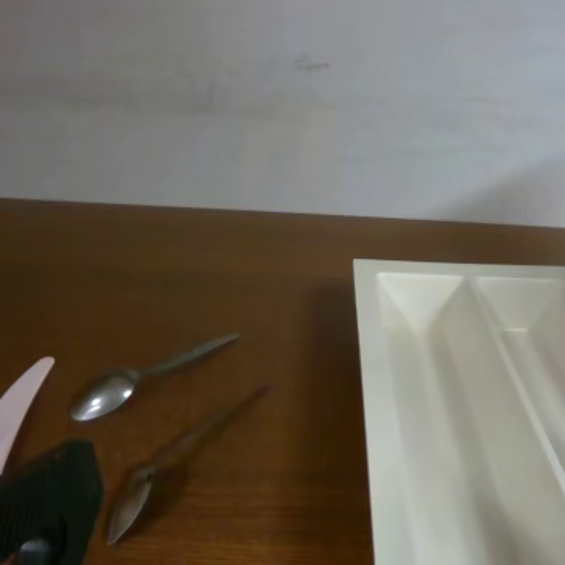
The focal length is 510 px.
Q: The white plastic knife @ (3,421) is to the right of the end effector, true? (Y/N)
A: N
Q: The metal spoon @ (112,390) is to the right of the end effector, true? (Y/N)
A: N
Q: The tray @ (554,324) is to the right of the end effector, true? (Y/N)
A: Y
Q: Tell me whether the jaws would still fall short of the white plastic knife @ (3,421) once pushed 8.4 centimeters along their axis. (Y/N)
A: Y
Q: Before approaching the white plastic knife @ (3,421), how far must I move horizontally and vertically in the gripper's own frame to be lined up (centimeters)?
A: The gripper should go 21.3 centimeters left and 14.4 centimeters down.
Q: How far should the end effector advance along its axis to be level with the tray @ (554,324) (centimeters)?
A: 28.7 centimeters more.
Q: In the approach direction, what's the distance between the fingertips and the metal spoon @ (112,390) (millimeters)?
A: 192 millimeters from the fingertips.
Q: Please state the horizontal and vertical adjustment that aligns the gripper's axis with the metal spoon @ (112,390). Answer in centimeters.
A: To center the metal spoon @ (112,390) on the tool axis, the gripper moves 15.0 centimeters left and 13.3 centimeters down.
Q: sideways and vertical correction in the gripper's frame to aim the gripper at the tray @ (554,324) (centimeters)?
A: To center the tray @ (554,324) on the tool axis, the gripper moves 17.0 centimeters right and 14.0 centimeters down.
